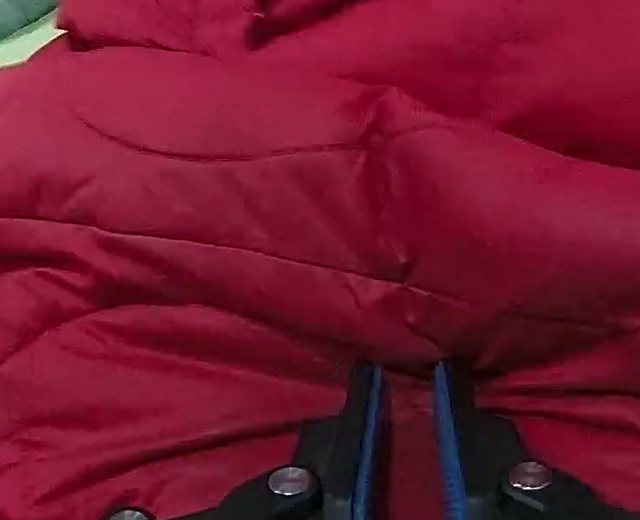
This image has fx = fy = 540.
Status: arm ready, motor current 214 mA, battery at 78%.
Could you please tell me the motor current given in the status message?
214 mA
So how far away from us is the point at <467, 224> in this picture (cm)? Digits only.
10.0
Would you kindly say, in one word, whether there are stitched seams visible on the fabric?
Yes
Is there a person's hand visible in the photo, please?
No, there isn't.
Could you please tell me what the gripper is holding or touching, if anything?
The gripper's open jaws have nothing clamped between them, though they appear to be at or just above the red quilted fabric.
